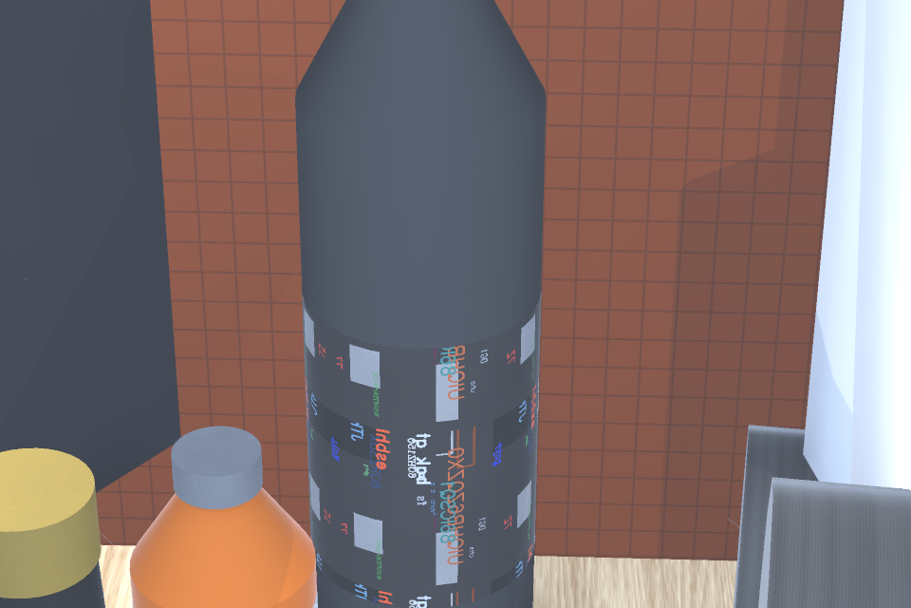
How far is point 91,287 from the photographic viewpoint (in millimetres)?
769

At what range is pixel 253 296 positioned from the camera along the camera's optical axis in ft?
3.22

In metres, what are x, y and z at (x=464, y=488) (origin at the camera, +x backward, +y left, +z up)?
(-0.829, -0.003, -0.068)

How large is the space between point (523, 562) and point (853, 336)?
0.27 meters

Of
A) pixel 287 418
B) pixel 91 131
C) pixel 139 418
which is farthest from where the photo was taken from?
pixel 287 418

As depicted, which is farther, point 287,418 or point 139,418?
point 287,418

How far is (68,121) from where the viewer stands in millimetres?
734

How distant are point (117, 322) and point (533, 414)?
0.534 ft

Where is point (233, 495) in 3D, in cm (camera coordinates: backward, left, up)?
(-74.6, 7.3, -6.3)

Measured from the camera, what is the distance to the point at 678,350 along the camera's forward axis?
3.240 feet

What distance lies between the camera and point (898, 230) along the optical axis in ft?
1.47

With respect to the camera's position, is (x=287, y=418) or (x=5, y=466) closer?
(x=5, y=466)

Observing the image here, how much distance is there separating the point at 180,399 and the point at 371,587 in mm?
192

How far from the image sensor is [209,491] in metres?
0.74

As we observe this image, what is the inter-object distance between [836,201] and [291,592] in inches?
9.43

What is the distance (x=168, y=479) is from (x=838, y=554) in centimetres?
68.6

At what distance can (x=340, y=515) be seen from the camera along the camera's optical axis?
0.85 m

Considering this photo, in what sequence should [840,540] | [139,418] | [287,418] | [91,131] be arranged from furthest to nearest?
[287,418] → [139,418] → [91,131] → [840,540]

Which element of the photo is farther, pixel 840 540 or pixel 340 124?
pixel 340 124

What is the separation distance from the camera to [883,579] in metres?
0.37

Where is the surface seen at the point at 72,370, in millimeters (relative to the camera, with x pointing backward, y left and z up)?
(-774, 131, -23)

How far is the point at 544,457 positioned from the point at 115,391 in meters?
0.28

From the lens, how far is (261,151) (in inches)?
37.24
